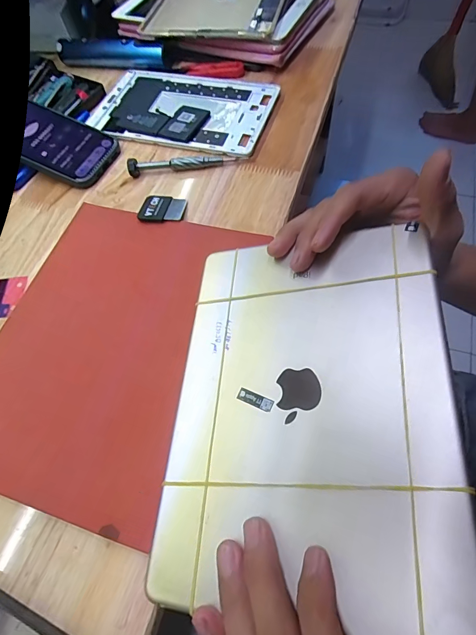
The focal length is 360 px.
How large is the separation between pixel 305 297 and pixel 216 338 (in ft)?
0.227

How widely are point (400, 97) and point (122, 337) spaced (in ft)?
4.883

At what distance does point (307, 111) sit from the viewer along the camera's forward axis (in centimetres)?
39.8

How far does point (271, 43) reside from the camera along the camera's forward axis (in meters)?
0.406

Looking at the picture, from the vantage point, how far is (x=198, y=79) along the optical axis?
1.407 feet

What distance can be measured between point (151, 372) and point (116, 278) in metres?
0.095

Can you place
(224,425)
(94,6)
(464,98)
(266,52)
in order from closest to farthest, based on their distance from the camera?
(224,425) → (266,52) → (94,6) → (464,98)

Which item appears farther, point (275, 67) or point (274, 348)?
point (275, 67)

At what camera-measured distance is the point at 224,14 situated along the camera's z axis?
21.95 inches

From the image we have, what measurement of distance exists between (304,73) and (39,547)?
1.714 feet

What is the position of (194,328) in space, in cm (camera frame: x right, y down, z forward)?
(-3.3, 0.8, 27.1)

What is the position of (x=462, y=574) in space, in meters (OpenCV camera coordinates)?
(0.098, 0.112, 0.155)

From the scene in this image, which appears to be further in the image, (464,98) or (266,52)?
(464,98)

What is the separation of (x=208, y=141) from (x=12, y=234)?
0.220m

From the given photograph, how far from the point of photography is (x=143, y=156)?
385mm

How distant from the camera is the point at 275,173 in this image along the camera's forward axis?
0.356 m

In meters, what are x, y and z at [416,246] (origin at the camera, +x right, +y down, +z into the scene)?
(0.119, -0.048, 0.238)

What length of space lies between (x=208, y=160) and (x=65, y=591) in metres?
0.363

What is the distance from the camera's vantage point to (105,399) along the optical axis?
0.254 meters

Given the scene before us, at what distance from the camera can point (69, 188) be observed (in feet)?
1.217

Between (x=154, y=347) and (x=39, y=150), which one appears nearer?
(x=154, y=347)

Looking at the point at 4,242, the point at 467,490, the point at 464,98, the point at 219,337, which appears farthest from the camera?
the point at 464,98

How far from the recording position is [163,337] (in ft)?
0.893
